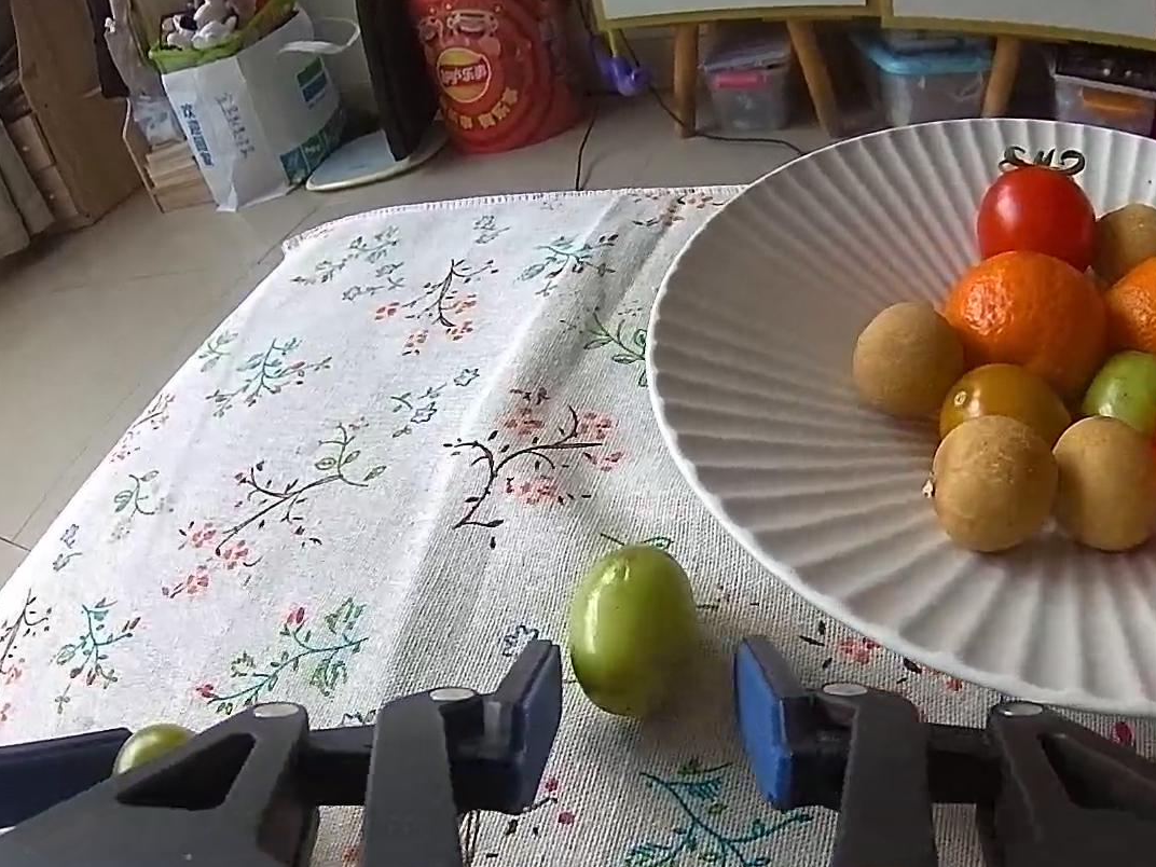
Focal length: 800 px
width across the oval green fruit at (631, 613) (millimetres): 26
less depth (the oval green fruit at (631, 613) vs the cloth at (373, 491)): oval green fruit
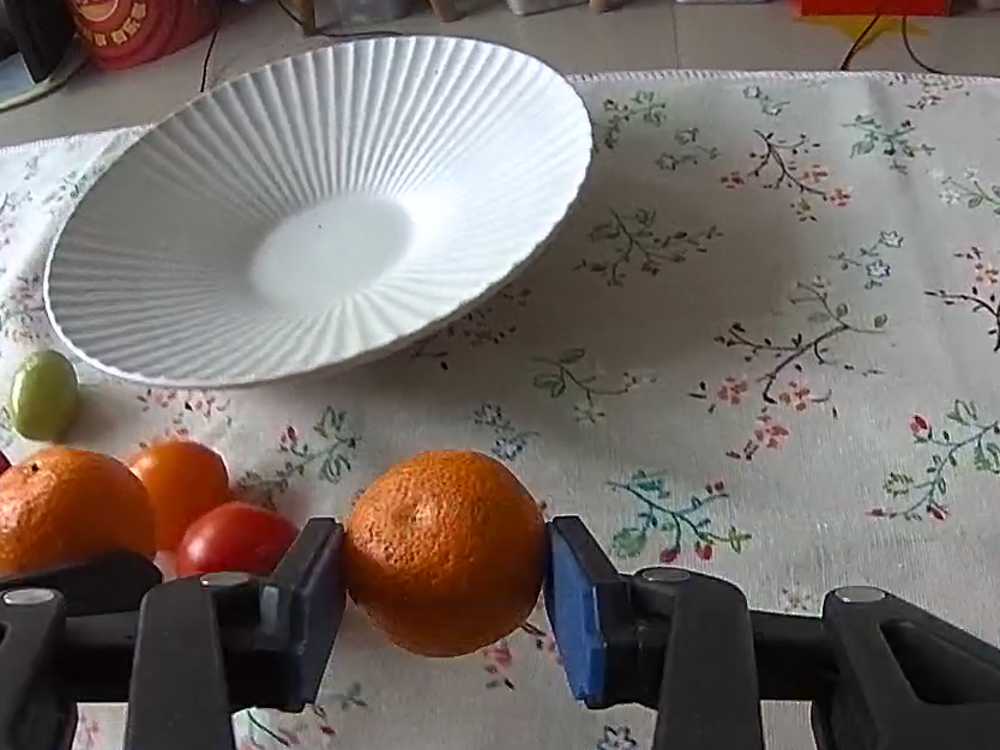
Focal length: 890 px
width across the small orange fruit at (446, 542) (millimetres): 31
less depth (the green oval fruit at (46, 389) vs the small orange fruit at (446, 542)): small orange fruit
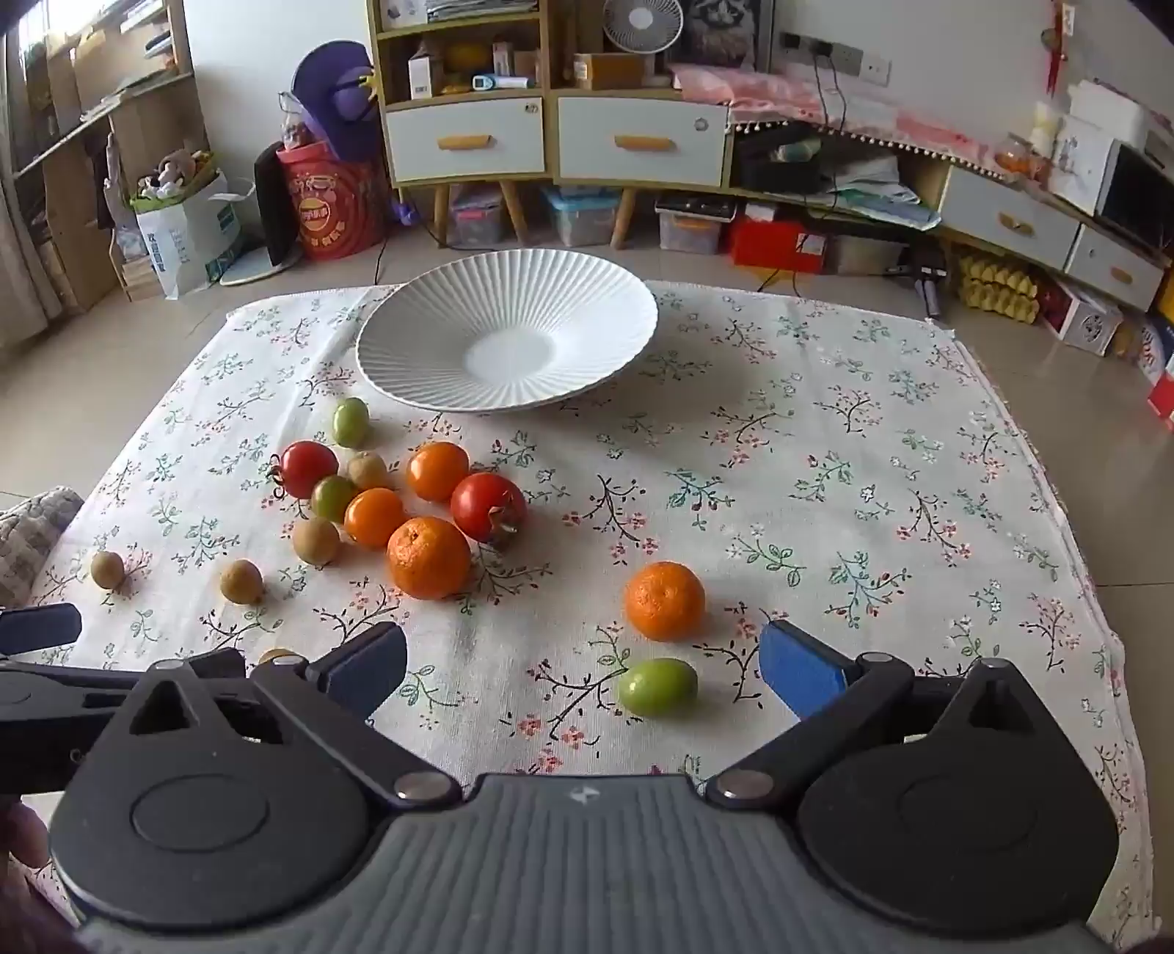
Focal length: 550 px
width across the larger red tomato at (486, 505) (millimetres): 38
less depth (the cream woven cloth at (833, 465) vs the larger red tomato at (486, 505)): larger red tomato
